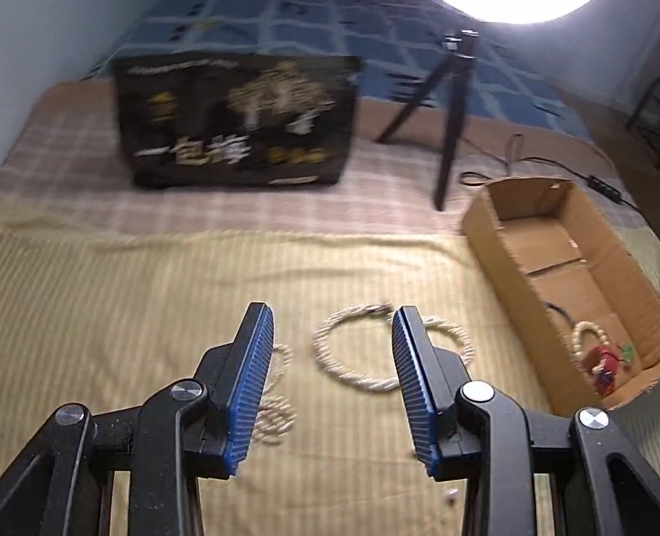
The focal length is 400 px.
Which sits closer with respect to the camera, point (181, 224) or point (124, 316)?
point (124, 316)

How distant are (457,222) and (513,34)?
5.300 feet

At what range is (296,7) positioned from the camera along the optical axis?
806mm

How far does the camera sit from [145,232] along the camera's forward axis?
34.9cm

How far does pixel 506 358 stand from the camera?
1.107 feet

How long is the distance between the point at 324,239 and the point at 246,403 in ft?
0.993

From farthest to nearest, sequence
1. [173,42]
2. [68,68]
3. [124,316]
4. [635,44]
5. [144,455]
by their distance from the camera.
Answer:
[635,44] > [173,42] > [68,68] > [124,316] > [144,455]

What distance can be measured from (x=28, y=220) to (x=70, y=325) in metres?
0.135

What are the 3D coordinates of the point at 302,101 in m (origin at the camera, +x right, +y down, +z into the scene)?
(-0.026, -0.156, 0.352)

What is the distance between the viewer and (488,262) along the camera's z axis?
1.236 ft

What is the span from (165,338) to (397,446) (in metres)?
0.198

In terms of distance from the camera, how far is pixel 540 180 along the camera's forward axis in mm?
410

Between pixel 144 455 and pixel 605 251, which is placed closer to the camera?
pixel 144 455

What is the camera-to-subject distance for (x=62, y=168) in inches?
14.72

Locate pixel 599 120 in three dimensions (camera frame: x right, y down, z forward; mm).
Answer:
(1356, -687, 1560)

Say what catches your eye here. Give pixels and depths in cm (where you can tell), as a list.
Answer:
- cardboard box (562, 260): 41.7 cm
- striped bed cover (85, 298): 29.5 cm
- beaded bracelet (356, 350)
- tripod (455, 104): 38.6 cm

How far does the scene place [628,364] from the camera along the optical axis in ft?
1.106

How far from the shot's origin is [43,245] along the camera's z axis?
0.310m
